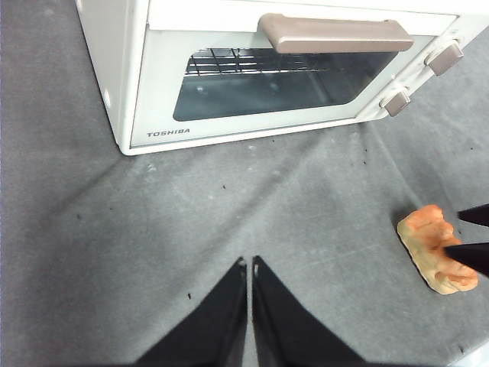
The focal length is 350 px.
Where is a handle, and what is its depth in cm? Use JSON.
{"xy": [291, 34], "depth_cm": 22.4}
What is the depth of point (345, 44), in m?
0.248
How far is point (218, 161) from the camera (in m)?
0.398
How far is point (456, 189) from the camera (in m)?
0.530
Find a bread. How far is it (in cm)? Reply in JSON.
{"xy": [423, 231], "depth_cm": 41.3}
